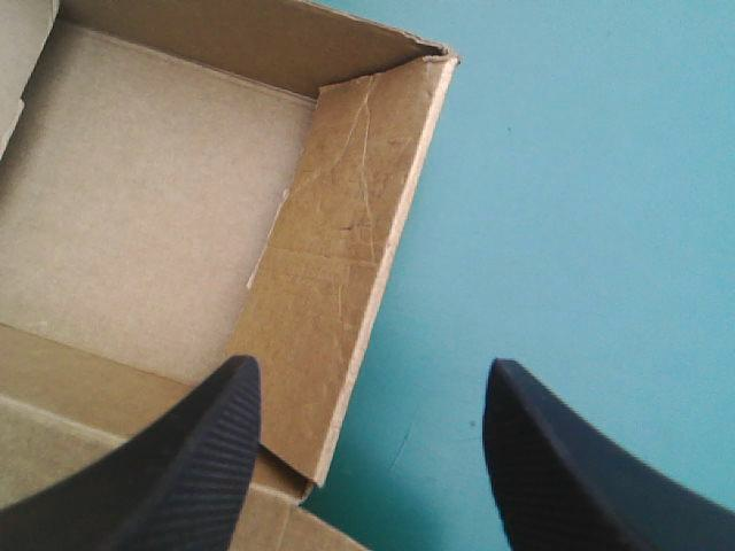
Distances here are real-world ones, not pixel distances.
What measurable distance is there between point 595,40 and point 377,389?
241 millimetres

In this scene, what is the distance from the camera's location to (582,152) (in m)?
0.329

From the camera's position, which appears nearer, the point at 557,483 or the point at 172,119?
the point at 557,483

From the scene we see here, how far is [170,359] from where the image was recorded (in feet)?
0.955

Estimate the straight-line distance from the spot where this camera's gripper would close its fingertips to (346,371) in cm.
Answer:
7.2

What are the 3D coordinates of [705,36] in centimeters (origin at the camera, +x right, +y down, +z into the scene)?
(20.2, -12.7, 34.1)

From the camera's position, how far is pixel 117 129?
30.9 centimetres

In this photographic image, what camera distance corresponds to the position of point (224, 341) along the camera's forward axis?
29.5 centimetres

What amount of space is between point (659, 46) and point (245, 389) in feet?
1.106

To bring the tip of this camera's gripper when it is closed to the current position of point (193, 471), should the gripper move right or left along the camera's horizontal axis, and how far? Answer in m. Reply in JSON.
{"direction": "left", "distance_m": 0.026}

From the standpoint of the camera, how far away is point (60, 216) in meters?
0.301

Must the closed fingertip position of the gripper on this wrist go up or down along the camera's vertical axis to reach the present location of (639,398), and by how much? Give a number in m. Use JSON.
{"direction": "down", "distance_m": 0.049}

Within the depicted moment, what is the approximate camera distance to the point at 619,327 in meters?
0.314

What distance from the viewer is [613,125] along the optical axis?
13.04 inches

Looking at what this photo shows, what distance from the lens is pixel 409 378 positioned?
0.307 meters

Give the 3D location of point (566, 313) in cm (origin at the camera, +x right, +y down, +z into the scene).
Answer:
(11.1, 3.6, 31.5)

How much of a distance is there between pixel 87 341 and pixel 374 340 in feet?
0.484

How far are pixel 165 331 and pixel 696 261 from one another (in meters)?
0.291

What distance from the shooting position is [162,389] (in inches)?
10.37

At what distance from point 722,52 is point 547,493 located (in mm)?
348

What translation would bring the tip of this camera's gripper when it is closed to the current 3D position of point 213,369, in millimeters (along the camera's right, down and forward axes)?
(-80, 29, 169)

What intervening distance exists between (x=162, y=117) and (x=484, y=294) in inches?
7.93

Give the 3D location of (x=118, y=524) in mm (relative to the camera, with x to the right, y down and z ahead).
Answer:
(-27, 30, 62)

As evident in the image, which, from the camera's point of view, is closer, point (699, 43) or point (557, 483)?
point (557, 483)
